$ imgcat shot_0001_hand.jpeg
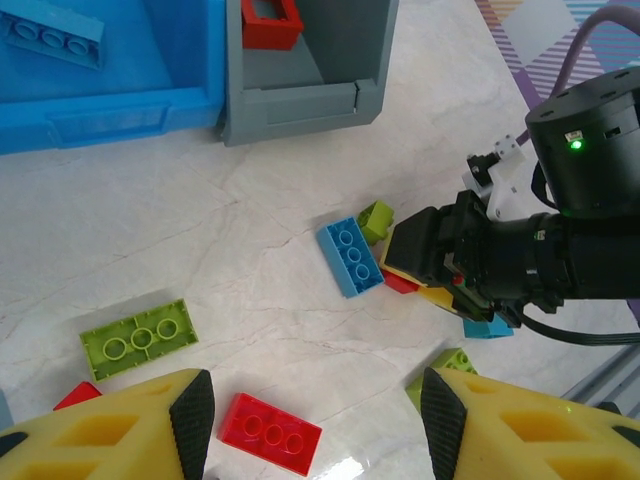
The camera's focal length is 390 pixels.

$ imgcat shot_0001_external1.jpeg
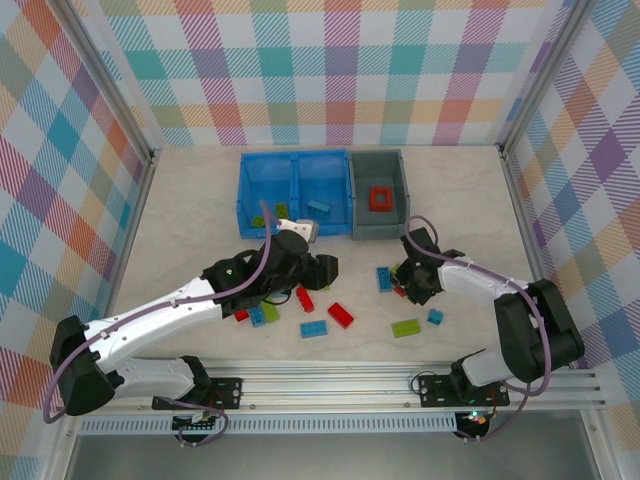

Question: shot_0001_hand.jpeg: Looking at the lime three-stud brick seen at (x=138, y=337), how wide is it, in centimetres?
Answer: about 3.0 cm

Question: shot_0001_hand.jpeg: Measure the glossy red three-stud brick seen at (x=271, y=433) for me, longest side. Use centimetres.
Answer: about 6.7 cm

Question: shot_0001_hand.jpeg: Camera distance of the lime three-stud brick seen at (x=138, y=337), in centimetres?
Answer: about 24.8 cm

